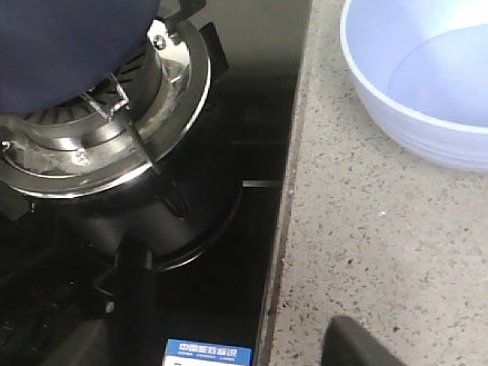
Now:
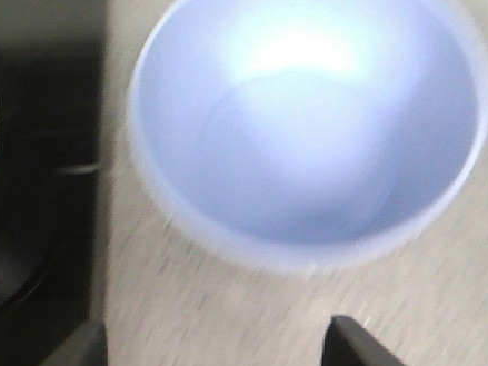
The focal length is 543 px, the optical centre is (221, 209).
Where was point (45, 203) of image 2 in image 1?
[245, 130]
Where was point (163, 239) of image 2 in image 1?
[347, 162]
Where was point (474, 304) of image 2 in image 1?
out of view
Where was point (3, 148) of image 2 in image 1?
[215, 90]
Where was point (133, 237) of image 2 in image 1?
[320, 160]
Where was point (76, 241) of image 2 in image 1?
[269, 159]
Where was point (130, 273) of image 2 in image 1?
[315, 187]
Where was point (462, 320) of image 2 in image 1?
out of view
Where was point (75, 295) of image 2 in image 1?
[265, 199]
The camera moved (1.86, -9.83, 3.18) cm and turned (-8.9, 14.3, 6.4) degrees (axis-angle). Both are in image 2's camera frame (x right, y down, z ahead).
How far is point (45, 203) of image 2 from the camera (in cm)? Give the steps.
Match in image 1: (245, 130)
Lens distortion: small
With the camera's turn undone = (245, 130) rotated by (8.9, -14.3, -6.4) degrees = (92, 44)
Disparity in y = 44 − 203 = -159 px
Pixels from centre = 44 − 209 = -165 px
Depth = (focal length × move down − pixels from centre × move ahead) / disparity = (543 × (-9.83) − (-165) × 3.18) / (-159) = (-5337.69 − (-524.7)) / (-159) = -4812.99 / (-159) = 30.3 cm
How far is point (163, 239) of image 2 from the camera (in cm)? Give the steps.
Match in image 1: (347, 162)
Lens distortion: small
With the camera's turn undone = (347, 162) rotated by (8.9, -14.3, -6.4) degrees = (200, 71)
Disparity in y = 71 − 239 = -168 px
Pixels from centre = 71 − 209 = -138 px
Depth = (focal length × move down − pixels from centre × move ahead) / disparity = (543 × (-9.83) − (-138) × 3.18) / (-168) = (-5337.69 − (-438.84)) / (-168) = -4898.85 / (-168) = 29.2 cm
